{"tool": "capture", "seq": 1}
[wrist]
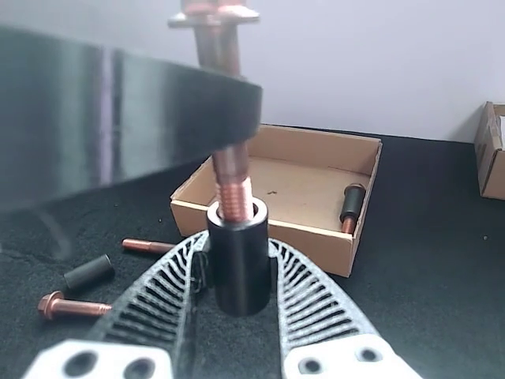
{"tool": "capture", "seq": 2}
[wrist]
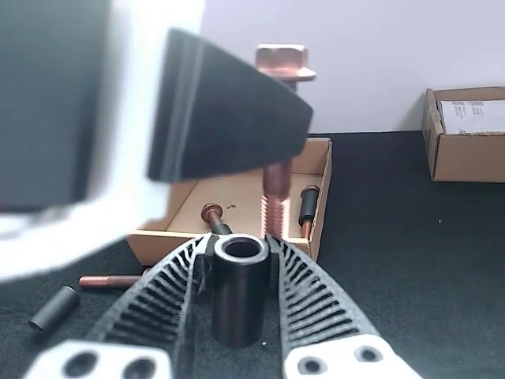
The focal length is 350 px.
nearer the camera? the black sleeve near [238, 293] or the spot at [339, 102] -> The black sleeve near [238, 293]
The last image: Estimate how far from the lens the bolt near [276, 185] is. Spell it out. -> Thirteen centimetres
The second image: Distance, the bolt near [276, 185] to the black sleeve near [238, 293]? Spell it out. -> Four centimetres
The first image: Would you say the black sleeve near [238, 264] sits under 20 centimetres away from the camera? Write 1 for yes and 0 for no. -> 1
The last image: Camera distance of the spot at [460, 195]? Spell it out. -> Thirty-three centimetres
